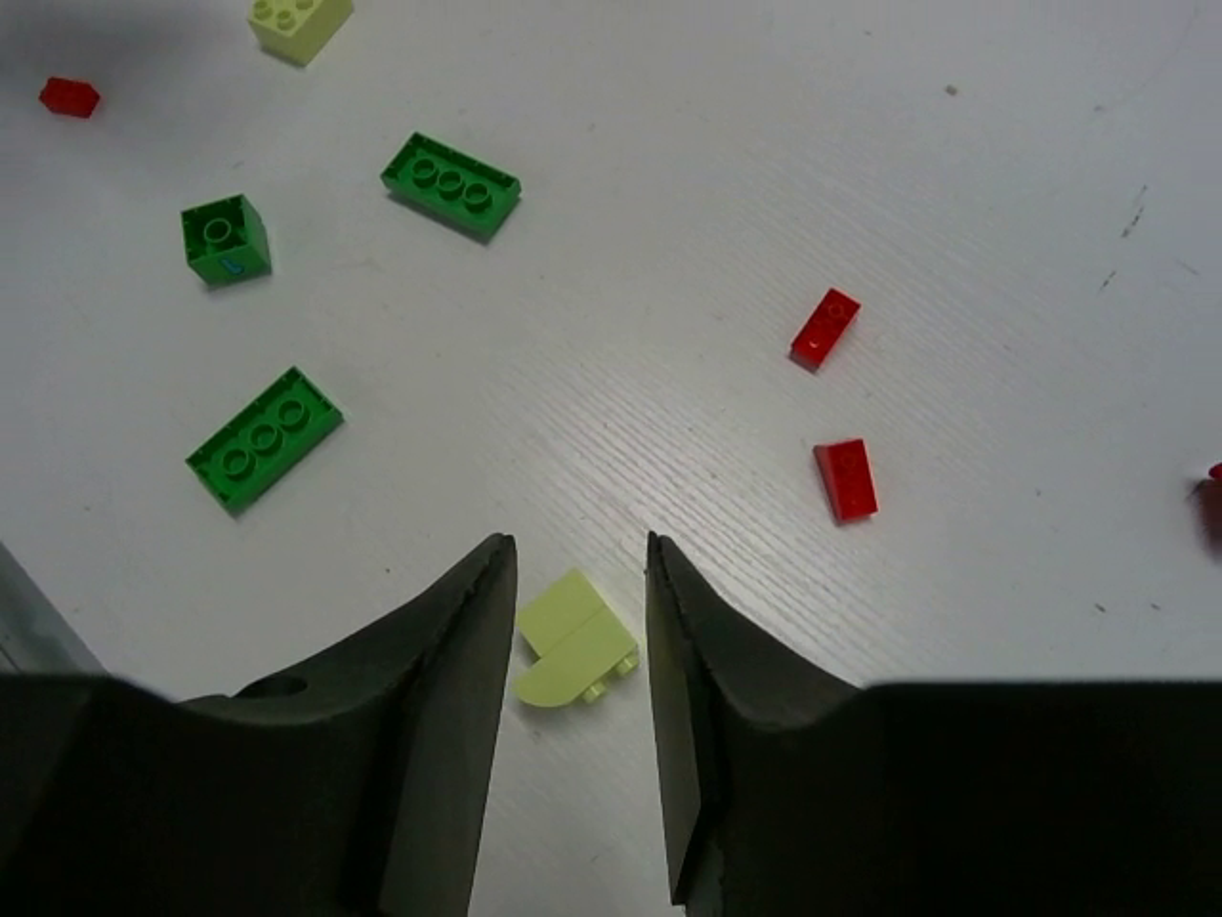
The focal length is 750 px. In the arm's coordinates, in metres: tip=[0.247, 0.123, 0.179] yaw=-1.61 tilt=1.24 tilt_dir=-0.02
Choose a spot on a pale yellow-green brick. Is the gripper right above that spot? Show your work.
Pale yellow-green brick: at (291, 29)
Going straight down, the gripper lands at: (610, 641)
Error right in the picture ≈ -0.175 m
Error up in the picture ≈ 0.324 m
Picture right, in the arm's axes = (cos(yaw), sin(yaw)) = (cos(-1.61), sin(-1.61)) = (-0.039, -0.999)
Picture up, in the arm's axes = (-sin(yaw), cos(yaw)) = (0.999, -0.039)
Move = error right * picture right + error up * picture up = -0.175 * (-0.039, -0.999) + 0.324 * (0.999, -0.039) = (0.331, 0.162) m
Target = tip + move = (0.247, 0.123) + (0.331, 0.162) = (0.578, 0.285) m
Length of the move = sqrt(0.331^2 + 0.162^2) = 0.369 m
Lined up (within 0.02 m)? 0.369 >= 0.02, so no
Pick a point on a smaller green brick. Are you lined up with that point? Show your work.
Smaller green brick: at (291, 419)
Going straight down, the gripper lands at: (610, 641)
Error right in the picture ≈ -0.148 m
Error up in the picture ≈ 0.102 m
Picture right, in the arm's axes = (cos(yaw), sin(yaw)) = (cos(-1.61), sin(-1.61)) = (-0.039, -0.999)
Picture up, in the arm's axes = (-sin(yaw), cos(yaw)) = (0.999, -0.039)
Move = error right * picture right + error up * picture up = -0.148 * (-0.039, -0.999) + 0.102 * (0.999, -0.039) = (0.108, 0.144) m
Target = tip + move = (0.247, 0.123) + (0.108, 0.144) = (0.355, 0.267) m
Length of the move = sqrt(0.108^2 + 0.144^2) = 0.180 m
Lined up (within 0.02 m)? 0.180 >= 0.02, so no
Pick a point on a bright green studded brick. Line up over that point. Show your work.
Bright green studded brick: at (222, 230)
Going straight down, the gripper lands at: (610, 641)
Error right in the picture ≈ -0.192 m
Error up in the picture ≈ 0.198 m
Picture right, in the arm's axes = (cos(yaw), sin(yaw)) = (cos(-1.61), sin(-1.61)) = (-0.039, -0.999)
Picture up, in the arm's axes = (-sin(yaw), cos(yaw)) = (0.999, -0.039)
Move = error right * picture right + error up * picture up = -0.192 * (-0.039, -0.999) + 0.198 * (0.999, -0.039) = (0.205, 0.184) m
Target = tip + move = (0.247, 0.123) + (0.205, 0.184) = (0.452, 0.307) m
Length of the move = sqrt(0.205^2 + 0.184^2) = 0.275 m
Lined up to begin with (within 0.02 m)? 0.275 >= 0.02, so no
